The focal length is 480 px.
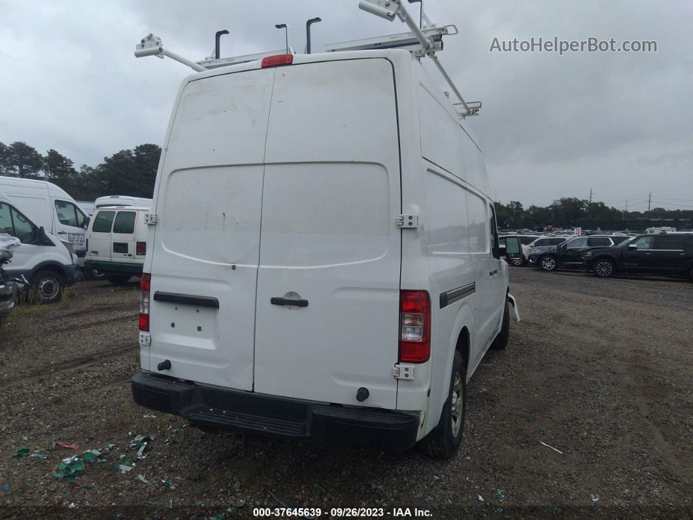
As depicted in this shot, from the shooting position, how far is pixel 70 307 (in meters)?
9.38

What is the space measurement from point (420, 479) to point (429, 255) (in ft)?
5.30

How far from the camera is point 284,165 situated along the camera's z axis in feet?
9.93

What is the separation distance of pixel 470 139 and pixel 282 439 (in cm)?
345

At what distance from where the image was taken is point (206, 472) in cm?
336

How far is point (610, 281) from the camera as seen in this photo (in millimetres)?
16874

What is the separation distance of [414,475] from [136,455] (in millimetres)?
2065

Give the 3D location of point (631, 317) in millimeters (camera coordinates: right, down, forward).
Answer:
(5804, 1173, 9757)

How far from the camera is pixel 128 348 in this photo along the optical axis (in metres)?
6.46

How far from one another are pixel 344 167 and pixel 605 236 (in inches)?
836

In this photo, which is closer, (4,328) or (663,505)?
(663,505)

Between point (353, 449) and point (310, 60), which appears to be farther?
point (353, 449)

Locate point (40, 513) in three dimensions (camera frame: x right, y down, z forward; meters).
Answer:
(-1.84, 1.52, 2.88)

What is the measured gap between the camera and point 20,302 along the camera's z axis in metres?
9.45

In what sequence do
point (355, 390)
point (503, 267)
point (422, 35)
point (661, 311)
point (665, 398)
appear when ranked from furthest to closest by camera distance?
point (661, 311), point (503, 267), point (665, 398), point (422, 35), point (355, 390)

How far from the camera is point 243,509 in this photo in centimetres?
295

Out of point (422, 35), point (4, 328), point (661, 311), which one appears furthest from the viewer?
point (661, 311)

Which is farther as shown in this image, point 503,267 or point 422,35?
point 503,267

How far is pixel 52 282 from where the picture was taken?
977cm

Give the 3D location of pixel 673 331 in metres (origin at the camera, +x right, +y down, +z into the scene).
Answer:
(5.73, 1.26, 8.37)

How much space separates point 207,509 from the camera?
2.94m

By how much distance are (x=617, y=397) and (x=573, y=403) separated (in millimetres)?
581

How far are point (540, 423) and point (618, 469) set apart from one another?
858 millimetres
